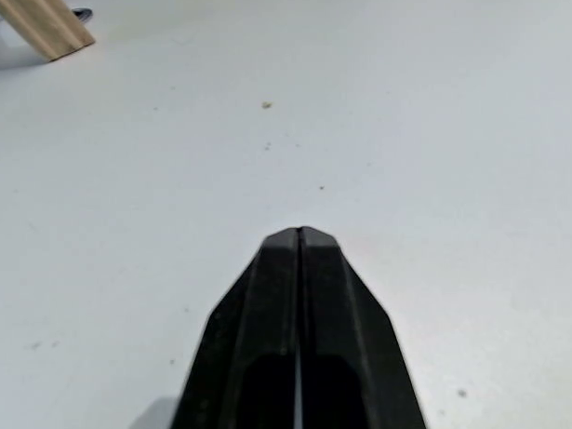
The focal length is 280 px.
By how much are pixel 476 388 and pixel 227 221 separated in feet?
0.290

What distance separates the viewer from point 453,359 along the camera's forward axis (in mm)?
71

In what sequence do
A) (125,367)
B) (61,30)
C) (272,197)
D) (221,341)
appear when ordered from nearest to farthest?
(221,341)
(125,367)
(272,197)
(61,30)

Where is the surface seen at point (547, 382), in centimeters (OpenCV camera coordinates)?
(6.4, 4.1, 6.5)

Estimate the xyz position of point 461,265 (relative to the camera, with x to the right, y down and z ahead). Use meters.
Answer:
(0.054, 0.016, 0.086)

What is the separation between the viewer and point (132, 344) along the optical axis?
83 mm

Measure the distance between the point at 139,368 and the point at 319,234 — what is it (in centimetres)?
6.5

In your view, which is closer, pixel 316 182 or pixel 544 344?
pixel 544 344

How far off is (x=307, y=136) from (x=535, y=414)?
0.380ft

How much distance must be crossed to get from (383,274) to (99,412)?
8.8cm

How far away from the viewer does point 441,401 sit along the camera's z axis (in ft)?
0.217

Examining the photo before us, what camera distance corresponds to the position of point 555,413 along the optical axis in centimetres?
6.1

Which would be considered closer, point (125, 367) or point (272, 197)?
point (125, 367)

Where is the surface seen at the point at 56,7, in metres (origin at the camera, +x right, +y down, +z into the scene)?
(-0.155, -0.139, 0.193)

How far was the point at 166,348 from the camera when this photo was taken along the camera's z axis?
0.265ft

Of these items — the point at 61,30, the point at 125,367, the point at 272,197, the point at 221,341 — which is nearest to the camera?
the point at 221,341

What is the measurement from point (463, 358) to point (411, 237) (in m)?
0.037

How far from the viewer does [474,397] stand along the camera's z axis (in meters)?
0.066

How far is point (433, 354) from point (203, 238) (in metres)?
0.080

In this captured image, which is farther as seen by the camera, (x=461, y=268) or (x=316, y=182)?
(x=316, y=182)

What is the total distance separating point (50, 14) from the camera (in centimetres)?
19.3

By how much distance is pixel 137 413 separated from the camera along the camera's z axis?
7.2 cm

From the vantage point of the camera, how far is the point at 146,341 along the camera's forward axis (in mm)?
83
